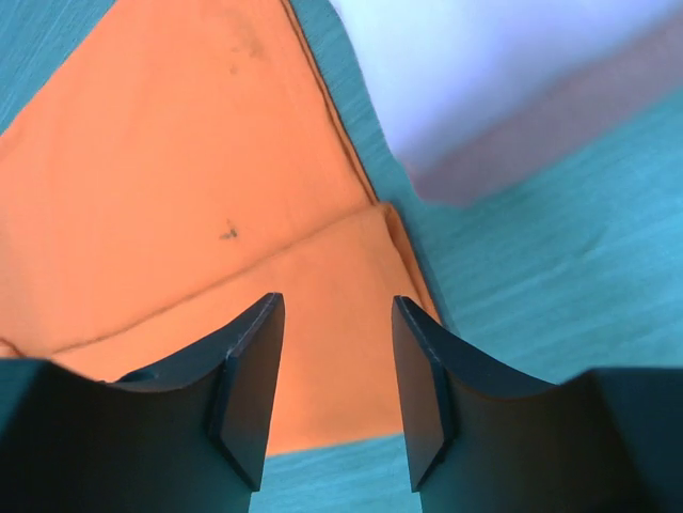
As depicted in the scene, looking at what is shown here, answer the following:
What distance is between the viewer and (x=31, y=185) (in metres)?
0.357

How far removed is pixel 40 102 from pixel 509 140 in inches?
14.81

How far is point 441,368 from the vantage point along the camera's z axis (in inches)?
3.24

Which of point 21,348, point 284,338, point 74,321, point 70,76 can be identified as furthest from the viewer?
point 21,348

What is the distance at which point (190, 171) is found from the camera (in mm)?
275

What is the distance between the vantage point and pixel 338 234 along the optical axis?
0.766ft

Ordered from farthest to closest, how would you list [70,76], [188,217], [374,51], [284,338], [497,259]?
[70,76] → [188,217] → [284,338] → [497,259] → [374,51]

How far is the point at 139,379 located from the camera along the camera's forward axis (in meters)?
0.071

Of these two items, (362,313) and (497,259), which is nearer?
(497,259)

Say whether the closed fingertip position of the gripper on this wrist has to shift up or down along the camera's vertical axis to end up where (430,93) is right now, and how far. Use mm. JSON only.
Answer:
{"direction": "up", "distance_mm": 54}

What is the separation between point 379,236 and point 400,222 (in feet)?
0.047

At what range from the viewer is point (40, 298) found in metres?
0.375

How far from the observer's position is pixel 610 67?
10.7 centimetres

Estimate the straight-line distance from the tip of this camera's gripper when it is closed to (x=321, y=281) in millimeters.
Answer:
94

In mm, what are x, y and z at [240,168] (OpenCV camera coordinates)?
(-63, -54, 257)

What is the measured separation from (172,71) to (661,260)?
0.290 meters

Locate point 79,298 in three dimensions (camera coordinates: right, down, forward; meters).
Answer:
(-0.222, 0.036, 0.349)

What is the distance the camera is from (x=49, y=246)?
14.07 inches

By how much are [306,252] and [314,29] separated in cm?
12.2

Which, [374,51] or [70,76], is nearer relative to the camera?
[374,51]

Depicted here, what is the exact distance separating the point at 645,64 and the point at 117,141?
0.313 meters

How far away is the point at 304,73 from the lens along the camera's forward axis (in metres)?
0.230

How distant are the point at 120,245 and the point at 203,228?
0.087 m

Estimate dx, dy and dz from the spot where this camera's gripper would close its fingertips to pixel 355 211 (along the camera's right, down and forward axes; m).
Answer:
(0.010, -0.042, 0.078)

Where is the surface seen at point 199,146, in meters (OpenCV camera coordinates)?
(-0.093, -0.070, 0.269)

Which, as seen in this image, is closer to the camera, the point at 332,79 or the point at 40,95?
the point at 332,79

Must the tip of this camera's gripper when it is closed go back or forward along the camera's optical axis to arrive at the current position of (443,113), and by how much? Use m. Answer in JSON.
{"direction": "back", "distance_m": 0.056}
